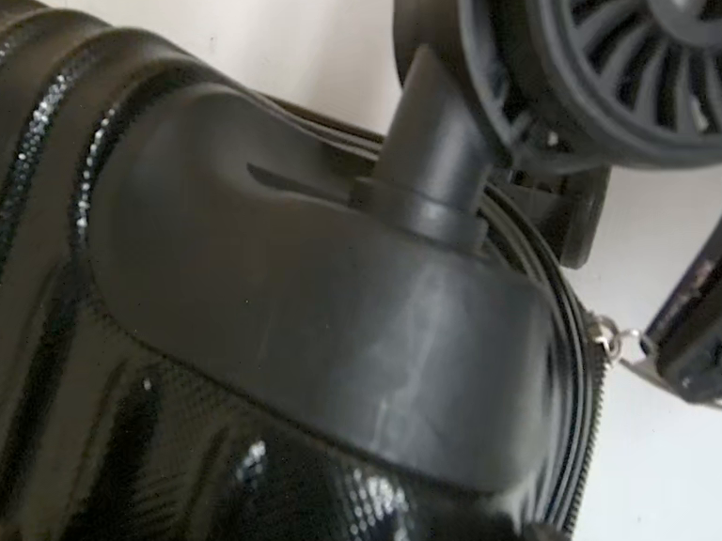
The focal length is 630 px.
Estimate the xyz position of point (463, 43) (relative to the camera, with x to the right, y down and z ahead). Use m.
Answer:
(0.013, -0.029, 0.085)

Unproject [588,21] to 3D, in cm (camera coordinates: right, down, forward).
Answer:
(2.8, -3.0, 8.2)

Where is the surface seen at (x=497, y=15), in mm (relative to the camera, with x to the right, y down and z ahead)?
(18, -32, 85)

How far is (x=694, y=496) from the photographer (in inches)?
10.78

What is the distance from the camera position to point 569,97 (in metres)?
0.083

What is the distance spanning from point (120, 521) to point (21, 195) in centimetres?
5.5

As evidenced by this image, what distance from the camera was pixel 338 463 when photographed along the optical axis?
0.082m

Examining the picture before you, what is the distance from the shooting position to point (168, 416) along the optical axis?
0.087 metres

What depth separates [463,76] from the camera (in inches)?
3.41

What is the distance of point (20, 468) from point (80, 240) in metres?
0.036

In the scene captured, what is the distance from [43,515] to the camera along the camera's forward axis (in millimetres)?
95

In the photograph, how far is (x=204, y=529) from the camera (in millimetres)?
84

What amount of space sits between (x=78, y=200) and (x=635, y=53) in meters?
0.086

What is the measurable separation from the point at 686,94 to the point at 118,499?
3.63 inches

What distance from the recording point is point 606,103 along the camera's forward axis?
8.4 cm

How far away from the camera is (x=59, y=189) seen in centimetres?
10.3
